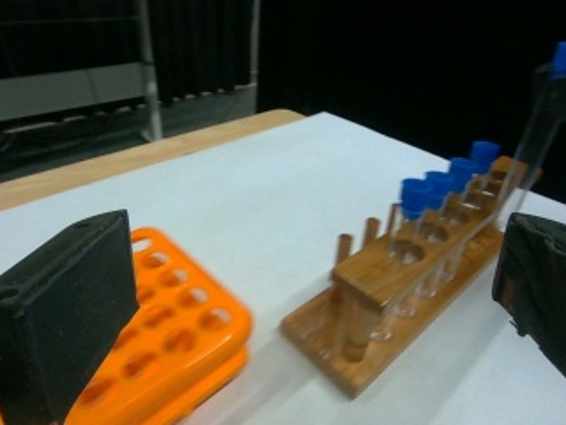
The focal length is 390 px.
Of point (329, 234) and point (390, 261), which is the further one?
point (329, 234)

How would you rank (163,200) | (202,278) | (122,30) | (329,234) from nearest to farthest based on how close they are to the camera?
(202,278), (329,234), (163,200), (122,30)

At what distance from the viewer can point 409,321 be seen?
0.274 meters

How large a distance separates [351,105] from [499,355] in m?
1.140

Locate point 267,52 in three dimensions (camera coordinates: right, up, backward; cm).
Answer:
(-6.0, 64.0, -153.3)

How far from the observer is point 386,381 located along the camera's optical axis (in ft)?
0.819

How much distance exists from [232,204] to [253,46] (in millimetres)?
2479

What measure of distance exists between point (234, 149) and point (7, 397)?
1.551ft

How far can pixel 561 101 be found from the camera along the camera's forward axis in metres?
0.204

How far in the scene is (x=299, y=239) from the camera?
1.205ft

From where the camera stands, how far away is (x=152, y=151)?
0.540 meters

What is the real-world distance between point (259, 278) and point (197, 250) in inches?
2.56

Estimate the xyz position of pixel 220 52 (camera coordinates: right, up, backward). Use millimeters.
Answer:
(-403, 1025, -2452)

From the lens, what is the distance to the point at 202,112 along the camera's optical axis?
2.340m

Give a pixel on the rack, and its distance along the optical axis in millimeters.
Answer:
(397, 284), 202 millimeters

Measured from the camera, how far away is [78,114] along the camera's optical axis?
205.7cm

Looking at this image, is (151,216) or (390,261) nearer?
(390,261)

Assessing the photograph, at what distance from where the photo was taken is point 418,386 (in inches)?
9.78
